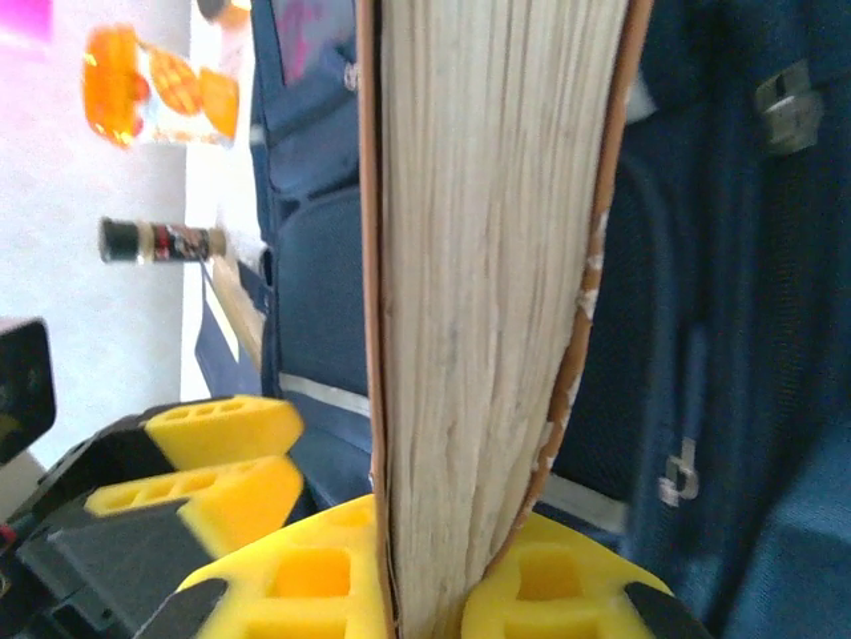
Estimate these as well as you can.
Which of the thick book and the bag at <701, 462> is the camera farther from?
the bag
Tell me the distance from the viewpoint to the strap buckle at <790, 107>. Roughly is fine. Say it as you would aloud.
eleven centimetres
